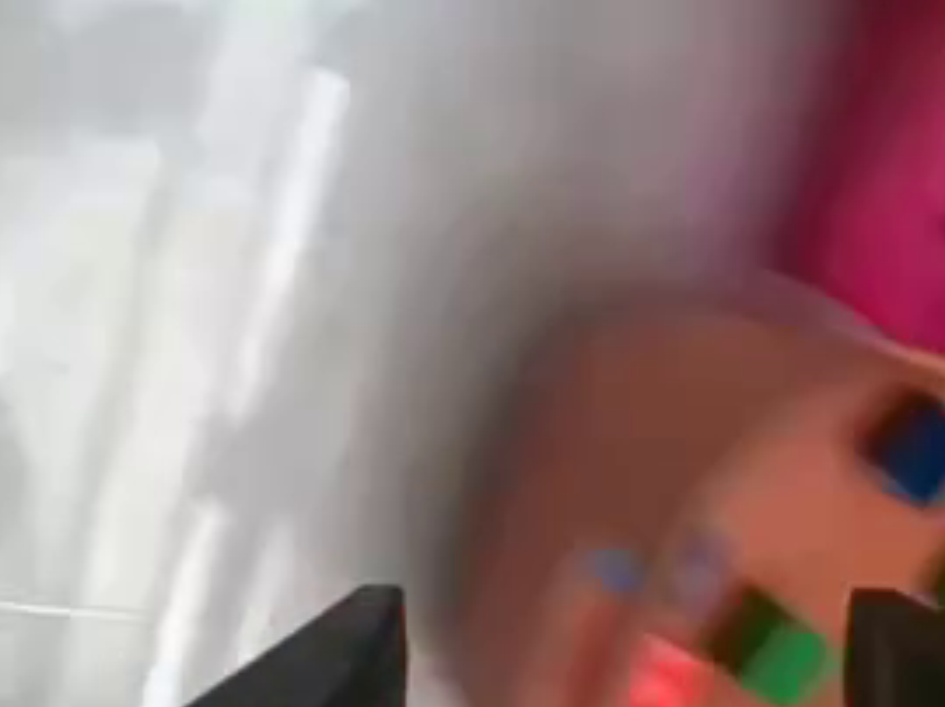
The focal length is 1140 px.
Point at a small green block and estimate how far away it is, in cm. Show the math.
Pixel: (771, 649)
Opposite edges: (726, 616), (816, 689)
Size in the image = sqrt((816 - 726)^2 + (689 - 616)^2) = 116 px
Actual size: about 3.9 cm
Depth = focal length * actual size / size in the image = 1140 * 3.9 / 116 = 38.3 cm
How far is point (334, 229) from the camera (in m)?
0.30
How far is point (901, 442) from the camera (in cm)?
39.0
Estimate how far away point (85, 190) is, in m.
0.28
